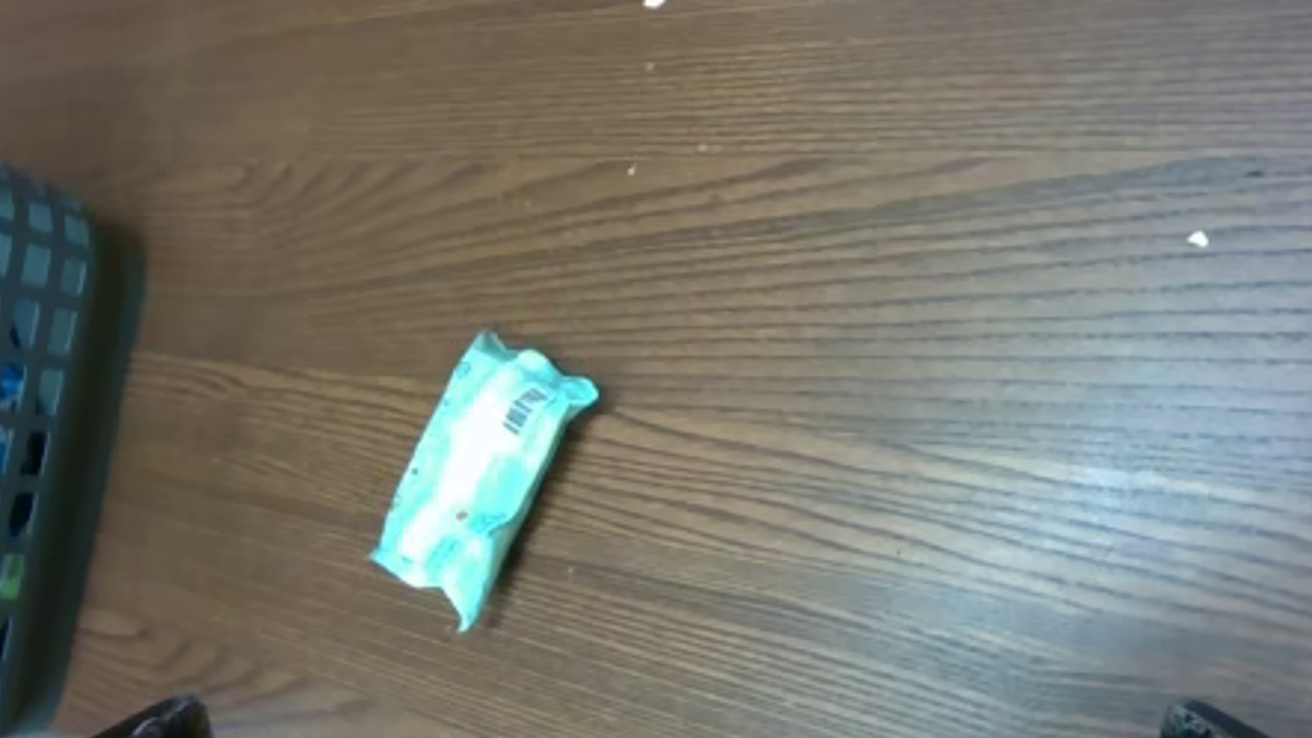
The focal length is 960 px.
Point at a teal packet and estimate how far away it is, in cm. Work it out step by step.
Position in the image: (513, 401)
Opposite edges: (416, 585), (541, 356)
Size in pixels = √((541 − 416)² + (585 − 356)²) = 261 px
Physical size ≈ 12.2 cm
Depth = focal length × physical size / size in pixels = 960 × 12.2 / 261 = 44.9 cm
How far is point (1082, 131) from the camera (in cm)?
37.7
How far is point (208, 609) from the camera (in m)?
0.552
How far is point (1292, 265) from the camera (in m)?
0.338
